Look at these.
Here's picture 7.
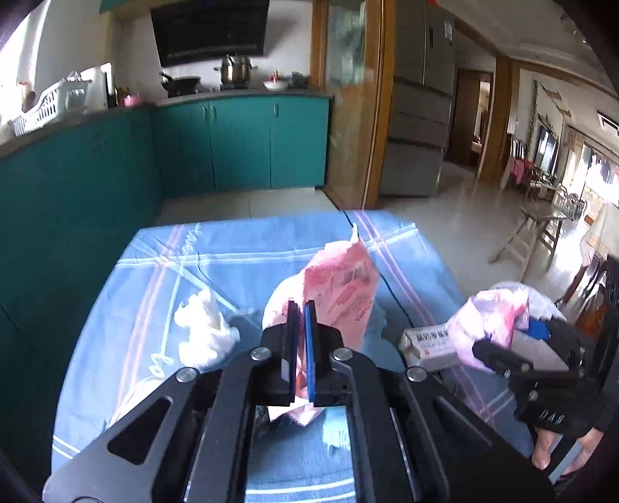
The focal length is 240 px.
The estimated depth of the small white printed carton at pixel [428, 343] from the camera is 0.19 metres.
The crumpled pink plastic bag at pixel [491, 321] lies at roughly 0.13 metres from the camera.
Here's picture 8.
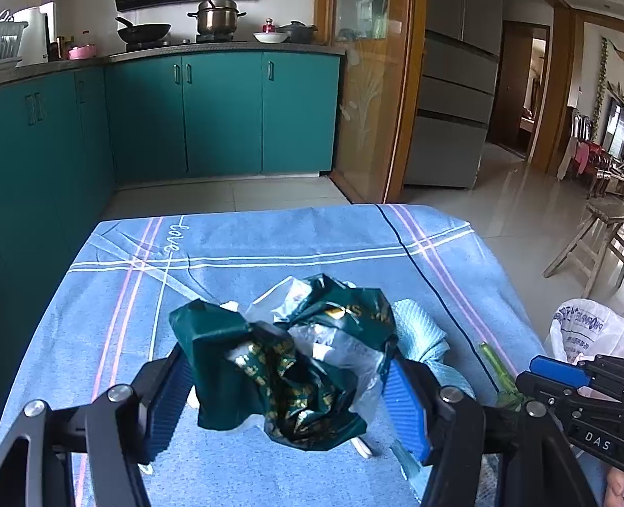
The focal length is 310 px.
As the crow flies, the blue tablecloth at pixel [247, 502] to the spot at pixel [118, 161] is 1.76 metres.
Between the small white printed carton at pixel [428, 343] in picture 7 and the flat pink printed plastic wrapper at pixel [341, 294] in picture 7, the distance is 0.13 metres.
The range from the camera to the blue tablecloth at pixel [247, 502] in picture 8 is 0.14 metres.
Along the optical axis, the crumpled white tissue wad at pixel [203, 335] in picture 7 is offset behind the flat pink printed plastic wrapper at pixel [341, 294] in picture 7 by 0.05 metres.
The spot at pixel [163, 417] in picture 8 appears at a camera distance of 0.07 metres.
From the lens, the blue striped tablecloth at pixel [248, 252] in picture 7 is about 0.36 metres away.
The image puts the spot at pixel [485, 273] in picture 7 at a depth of 1.09 metres.
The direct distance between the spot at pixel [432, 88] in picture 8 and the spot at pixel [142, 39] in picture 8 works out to 1.65 metres.
